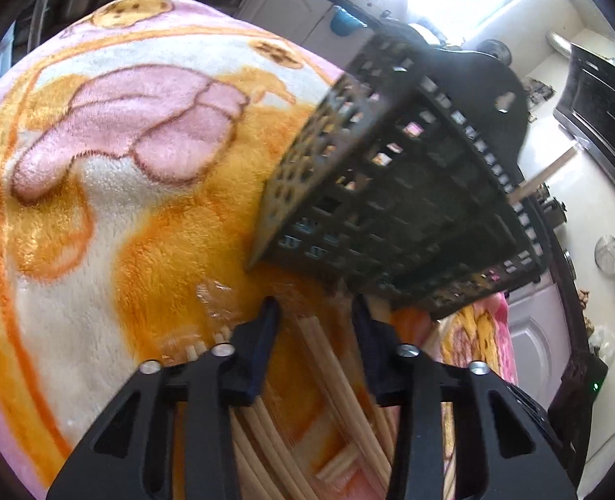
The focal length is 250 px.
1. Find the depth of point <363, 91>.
About 7.2 cm.
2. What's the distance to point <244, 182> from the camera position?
About 14.3 cm.
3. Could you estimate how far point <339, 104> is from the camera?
About 8.7 cm.
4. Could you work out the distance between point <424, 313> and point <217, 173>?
About 18.8 cm.
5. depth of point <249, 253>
About 12.6 cm.
